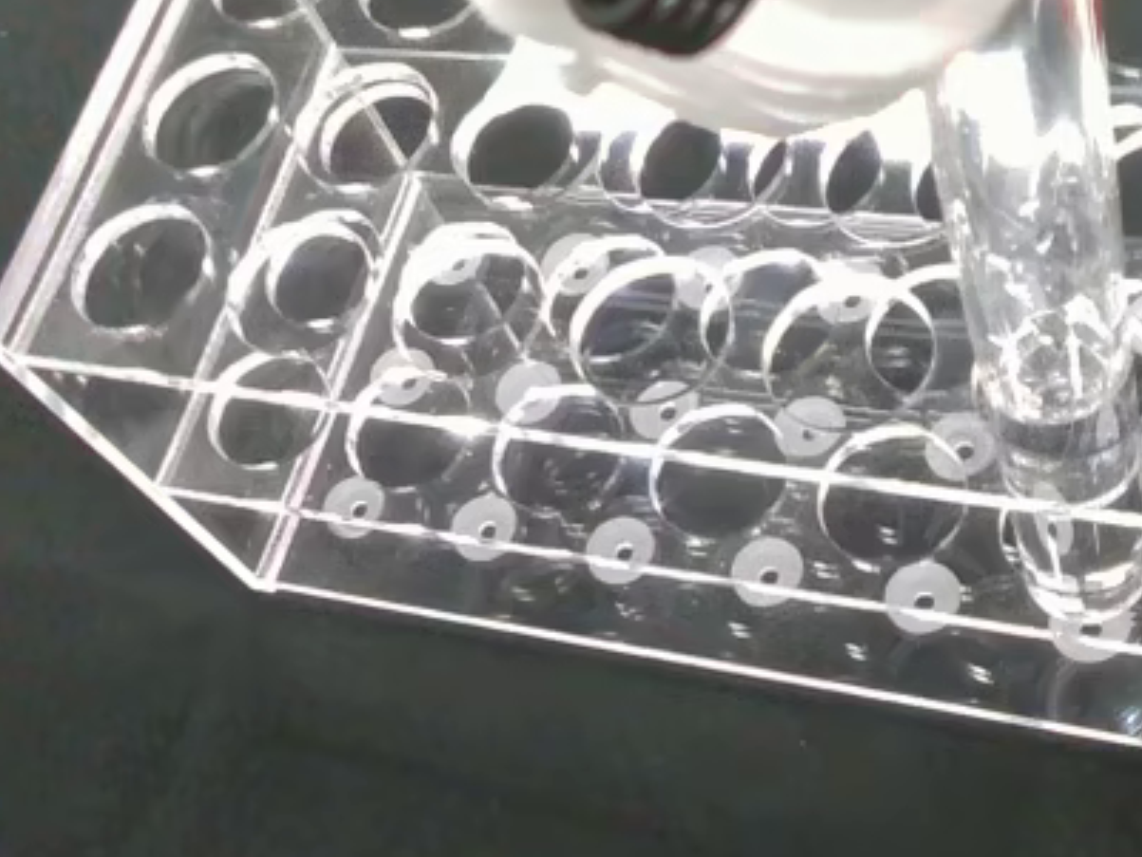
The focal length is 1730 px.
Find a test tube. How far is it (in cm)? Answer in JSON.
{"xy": [1023, 135], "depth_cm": 15.4}
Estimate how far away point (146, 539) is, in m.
0.297
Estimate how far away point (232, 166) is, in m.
0.237
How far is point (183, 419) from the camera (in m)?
0.245
